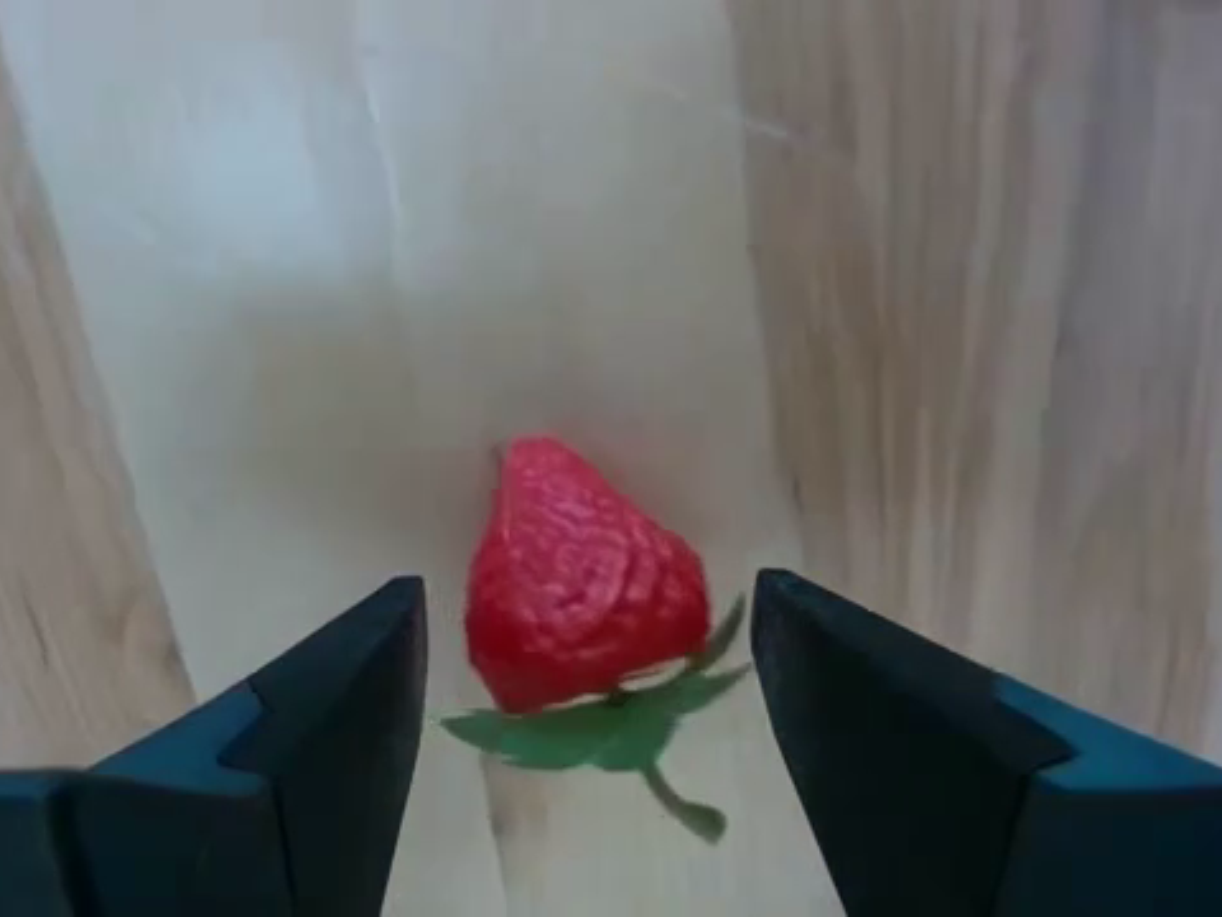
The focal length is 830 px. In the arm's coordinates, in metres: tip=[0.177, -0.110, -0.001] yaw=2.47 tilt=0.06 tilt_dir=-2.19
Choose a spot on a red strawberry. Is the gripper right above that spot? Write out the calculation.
Red strawberry: at (574, 612)
Going straight down, the gripper lands at: (585, 611)
Offset right in the image ≈ -0.002 m
Offset up in the image ≈ 0.006 m
Image right, in the arm's axes = (cos(yaw), sin(yaw)) = (cos(2.47), sin(2.47)) = (-0.783, 0.622)
Image up, in the arm's axes = (-sin(yaw), cos(yaw)) = (-0.622, -0.783)
Move = offset right × image right + offset up × image up = -0.002 × (-0.783, 0.622) + 0.006 × (-0.622, -0.783) = (-0.002, -0.006) m
Target = tip + move = (0.177, -0.110) + (-0.002, -0.006) = (0.175, -0.116) m
Distance to move = √((-0.002)² + (-0.006)²) = 0.006 m
Lined up (within 0.02 m)? 0.006 < 0.02, so yes
